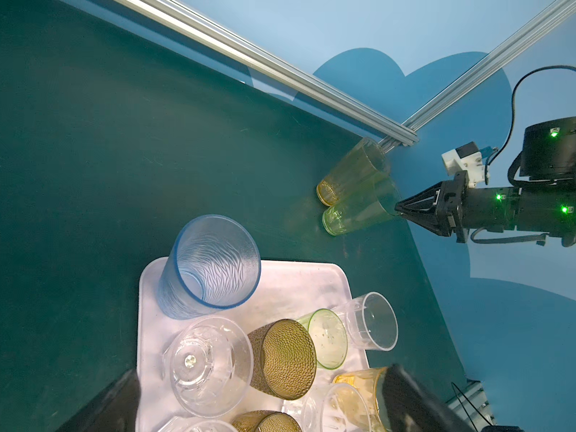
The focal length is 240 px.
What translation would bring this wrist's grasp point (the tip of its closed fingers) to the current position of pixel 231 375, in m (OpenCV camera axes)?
(-0.052, 0.106, 0.161)

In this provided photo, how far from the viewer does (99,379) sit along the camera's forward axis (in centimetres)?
21.5

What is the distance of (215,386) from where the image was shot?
253mm

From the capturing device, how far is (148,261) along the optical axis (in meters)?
0.290

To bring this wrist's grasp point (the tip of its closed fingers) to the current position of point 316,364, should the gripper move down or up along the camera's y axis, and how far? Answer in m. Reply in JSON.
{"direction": "down", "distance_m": 0.105}

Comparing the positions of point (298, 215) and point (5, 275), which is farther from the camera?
point (298, 215)

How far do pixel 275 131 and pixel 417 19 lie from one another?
15.14 inches

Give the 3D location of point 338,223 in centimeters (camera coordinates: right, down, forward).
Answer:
(10.1, 1.8, 51.7)

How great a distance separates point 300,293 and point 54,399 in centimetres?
33.4

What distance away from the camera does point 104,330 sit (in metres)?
0.234

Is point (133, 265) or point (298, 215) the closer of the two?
point (133, 265)

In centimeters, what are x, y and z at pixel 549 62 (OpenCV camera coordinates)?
(60.6, -33.3, 67.8)

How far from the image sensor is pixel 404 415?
0.255ft

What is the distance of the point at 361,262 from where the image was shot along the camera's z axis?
570mm

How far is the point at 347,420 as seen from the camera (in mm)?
332

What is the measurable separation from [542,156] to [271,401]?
0.439 meters

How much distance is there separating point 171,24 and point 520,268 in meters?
0.887

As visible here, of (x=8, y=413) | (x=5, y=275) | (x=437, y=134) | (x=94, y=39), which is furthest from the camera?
(x=437, y=134)

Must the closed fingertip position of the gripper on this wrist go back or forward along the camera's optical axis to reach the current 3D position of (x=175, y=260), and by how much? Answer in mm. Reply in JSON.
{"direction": "forward", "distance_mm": 92}

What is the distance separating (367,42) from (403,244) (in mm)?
484

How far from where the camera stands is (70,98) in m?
0.314

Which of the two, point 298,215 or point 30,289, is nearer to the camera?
point 30,289

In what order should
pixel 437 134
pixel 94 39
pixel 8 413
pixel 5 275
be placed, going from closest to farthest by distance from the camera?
1. pixel 8 413
2. pixel 5 275
3. pixel 94 39
4. pixel 437 134

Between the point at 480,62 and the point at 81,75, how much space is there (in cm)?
92.8

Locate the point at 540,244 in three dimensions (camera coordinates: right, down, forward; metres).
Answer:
(0.317, 0.035, 0.343)

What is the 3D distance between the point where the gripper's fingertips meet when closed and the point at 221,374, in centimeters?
21.7

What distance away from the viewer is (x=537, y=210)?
0.331m
